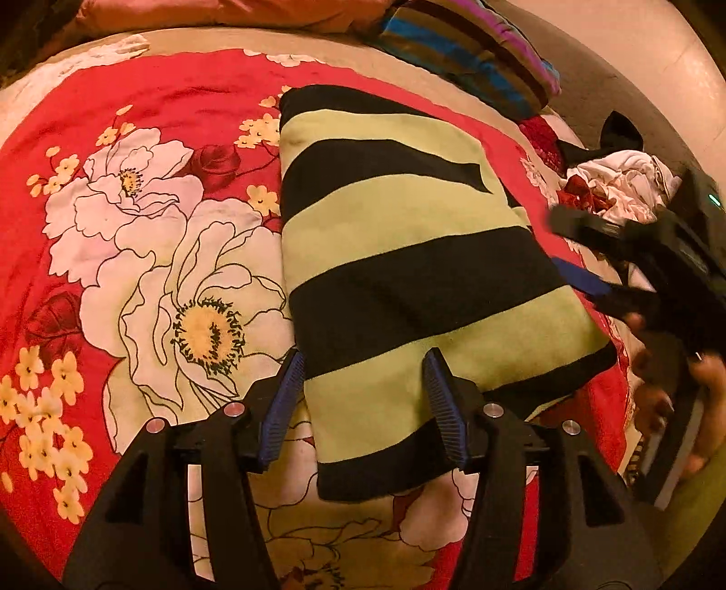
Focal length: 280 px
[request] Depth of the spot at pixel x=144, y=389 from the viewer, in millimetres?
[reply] Approximately 102 millimetres.
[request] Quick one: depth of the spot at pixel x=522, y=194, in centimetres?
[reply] The camera is 36.3 centimetres from the spot at pixel x=522, y=194.
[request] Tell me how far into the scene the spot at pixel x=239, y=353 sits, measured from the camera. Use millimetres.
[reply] The depth is 133 millimetres.
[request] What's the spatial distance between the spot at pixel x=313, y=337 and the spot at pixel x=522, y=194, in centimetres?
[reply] ~39.7 centimetres
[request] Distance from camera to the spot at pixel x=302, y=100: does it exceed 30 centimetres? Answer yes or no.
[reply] No
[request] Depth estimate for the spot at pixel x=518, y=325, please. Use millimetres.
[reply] It's roughly 117 millimetres from the lens.
